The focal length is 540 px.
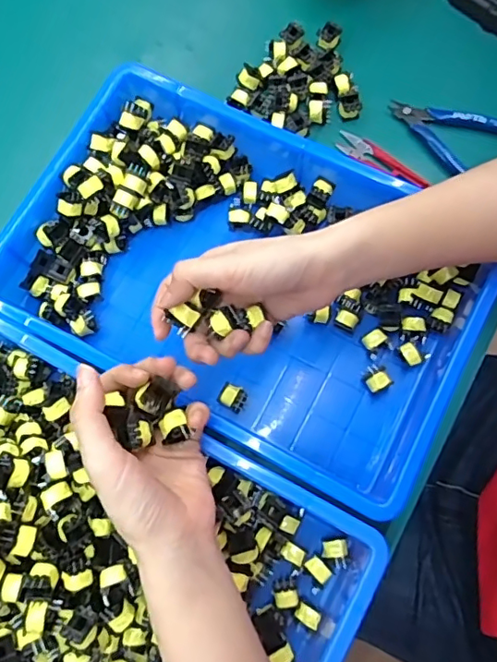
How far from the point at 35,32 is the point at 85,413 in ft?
1.549

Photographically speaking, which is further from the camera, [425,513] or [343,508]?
[425,513]

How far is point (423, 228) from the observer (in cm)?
35.3

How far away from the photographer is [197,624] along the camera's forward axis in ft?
0.985

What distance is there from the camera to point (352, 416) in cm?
44.5

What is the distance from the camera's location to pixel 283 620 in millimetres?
395

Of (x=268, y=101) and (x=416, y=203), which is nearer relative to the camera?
(x=416, y=203)

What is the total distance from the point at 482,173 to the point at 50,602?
40.4cm

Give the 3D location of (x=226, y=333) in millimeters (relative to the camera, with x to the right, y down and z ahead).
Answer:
(-15, 2, 364)

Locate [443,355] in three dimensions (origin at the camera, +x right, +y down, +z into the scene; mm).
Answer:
(159, 20, 444)

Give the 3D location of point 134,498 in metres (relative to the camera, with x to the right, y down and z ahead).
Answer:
(-0.063, 0.092, 0.301)

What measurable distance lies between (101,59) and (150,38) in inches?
2.15

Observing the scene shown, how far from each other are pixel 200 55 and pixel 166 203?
17.2 cm

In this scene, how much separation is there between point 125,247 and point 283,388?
0.616ft

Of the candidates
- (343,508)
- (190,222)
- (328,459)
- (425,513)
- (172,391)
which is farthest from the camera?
(425,513)

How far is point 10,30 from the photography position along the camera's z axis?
1.869 ft

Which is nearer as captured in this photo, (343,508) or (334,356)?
(343,508)

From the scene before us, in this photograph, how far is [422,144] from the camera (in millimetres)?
503

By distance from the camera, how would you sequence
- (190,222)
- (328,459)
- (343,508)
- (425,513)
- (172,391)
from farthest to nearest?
(425,513) → (190,222) → (328,459) → (343,508) → (172,391)

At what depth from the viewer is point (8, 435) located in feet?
1.339

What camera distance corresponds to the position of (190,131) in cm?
48.4

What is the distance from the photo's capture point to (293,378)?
45.3cm
